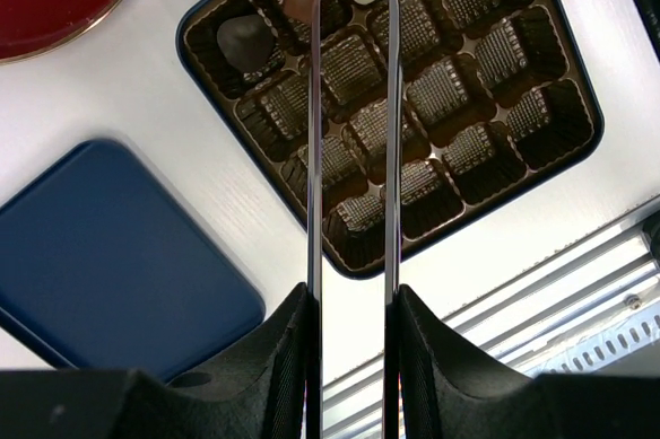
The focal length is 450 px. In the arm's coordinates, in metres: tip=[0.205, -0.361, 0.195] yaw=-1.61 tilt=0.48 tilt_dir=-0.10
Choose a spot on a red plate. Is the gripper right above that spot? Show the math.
Red plate: pixel (49, 5)
Where the gripper would land: (347, 173)
Error right in the picture ≈ -0.177 m
Error up in the picture ≈ 0.103 m
Picture right, in the arm's axes = (cos(yaw), sin(yaw)) = (cos(-1.61), sin(-1.61)) = (-0.039, -0.999)
Picture up, in the arm's axes = (-sin(yaw), cos(yaw)) = (0.999, -0.039)
Move = error right * picture right + error up * picture up = -0.177 * (-0.039, -0.999) + 0.103 * (0.999, -0.039) = (0.110, 0.173) m
Target = tip + move = (0.205, -0.361) + (0.110, 0.173) = (0.315, -0.188) m
Distance to move = sqrt(0.110^2 + 0.173^2) = 0.205 m
Lined up (within 0.02 m)? 0.205 >= 0.02, so no
